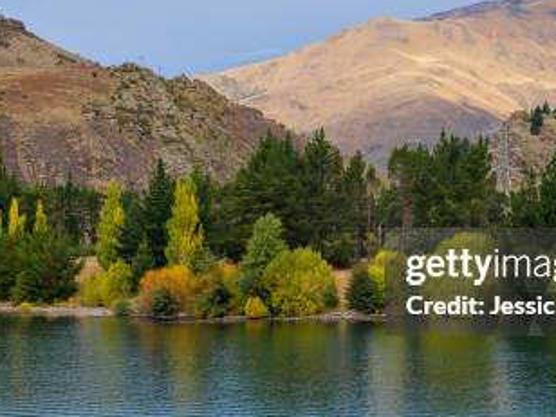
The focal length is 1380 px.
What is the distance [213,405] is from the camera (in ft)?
247

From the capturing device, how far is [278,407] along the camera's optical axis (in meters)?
74.1

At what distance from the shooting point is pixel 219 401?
7638cm

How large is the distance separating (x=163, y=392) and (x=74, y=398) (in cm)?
506

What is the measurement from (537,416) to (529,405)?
3.38 m

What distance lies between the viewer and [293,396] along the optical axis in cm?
7748

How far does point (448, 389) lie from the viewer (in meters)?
79.5

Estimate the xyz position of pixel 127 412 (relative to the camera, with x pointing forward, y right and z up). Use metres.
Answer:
(73.48, -7.96, -10.77)

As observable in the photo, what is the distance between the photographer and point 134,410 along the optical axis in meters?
74.0

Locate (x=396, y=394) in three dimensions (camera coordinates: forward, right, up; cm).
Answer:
(7795, 664, -1043)

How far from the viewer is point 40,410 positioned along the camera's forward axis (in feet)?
243

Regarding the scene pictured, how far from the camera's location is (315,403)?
75.3 m

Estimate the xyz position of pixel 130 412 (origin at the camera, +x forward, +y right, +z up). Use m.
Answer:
(73.41, -7.76, -10.76)

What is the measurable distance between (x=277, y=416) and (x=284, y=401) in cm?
452

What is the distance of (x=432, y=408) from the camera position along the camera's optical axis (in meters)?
72.9
